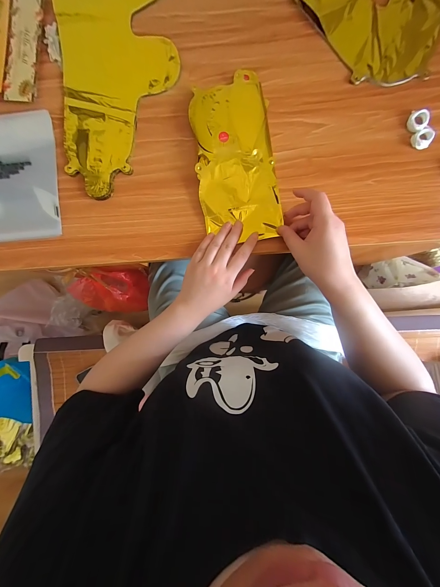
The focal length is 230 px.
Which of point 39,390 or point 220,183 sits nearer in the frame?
point 220,183

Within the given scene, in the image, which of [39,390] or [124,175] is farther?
[39,390]

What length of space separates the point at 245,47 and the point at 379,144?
0.878ft

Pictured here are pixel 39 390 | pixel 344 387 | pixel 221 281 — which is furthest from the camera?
pixel 39 390

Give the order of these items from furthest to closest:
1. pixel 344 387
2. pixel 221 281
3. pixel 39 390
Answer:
pixel 39 390
pixel 221 281
pixel 344 387

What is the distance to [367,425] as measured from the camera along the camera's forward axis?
216mm

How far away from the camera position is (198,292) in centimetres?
36.2

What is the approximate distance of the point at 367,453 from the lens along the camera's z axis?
0.643ft

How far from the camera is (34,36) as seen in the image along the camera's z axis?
37.7 cm

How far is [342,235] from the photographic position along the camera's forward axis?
303 mm

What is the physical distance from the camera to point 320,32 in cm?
37.0

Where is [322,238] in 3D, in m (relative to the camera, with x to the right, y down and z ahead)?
(0.133, -0.072, 0.298)

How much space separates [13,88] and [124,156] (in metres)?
0.211

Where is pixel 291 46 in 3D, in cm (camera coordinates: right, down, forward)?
(11.6, -40.0, 37.2)

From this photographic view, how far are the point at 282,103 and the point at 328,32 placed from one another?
13.1cm

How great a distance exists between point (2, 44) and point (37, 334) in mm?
940

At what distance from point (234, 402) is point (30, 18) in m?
0.672

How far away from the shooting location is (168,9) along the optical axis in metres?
0.380

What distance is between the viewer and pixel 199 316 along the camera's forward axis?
379 millimetres

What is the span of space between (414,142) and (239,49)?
31.8cm

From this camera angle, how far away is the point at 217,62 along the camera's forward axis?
375 mm

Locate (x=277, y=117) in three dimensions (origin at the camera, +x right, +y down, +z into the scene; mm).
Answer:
(93, -284, 370)
